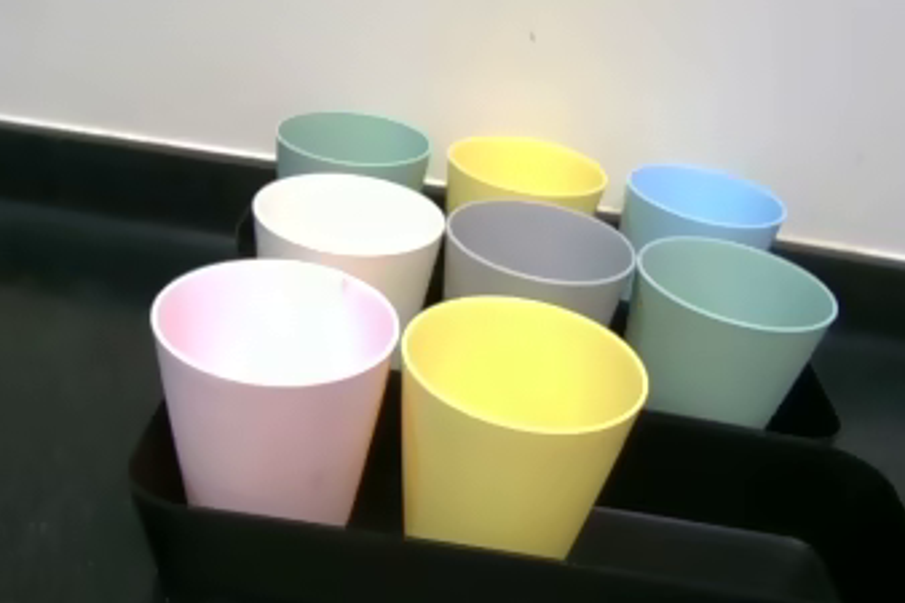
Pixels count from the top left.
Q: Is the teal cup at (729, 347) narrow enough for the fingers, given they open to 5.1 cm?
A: no
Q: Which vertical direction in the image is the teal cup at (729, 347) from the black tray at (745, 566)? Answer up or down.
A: up
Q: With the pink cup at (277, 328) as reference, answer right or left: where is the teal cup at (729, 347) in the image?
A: right
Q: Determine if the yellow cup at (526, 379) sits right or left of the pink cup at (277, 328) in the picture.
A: right
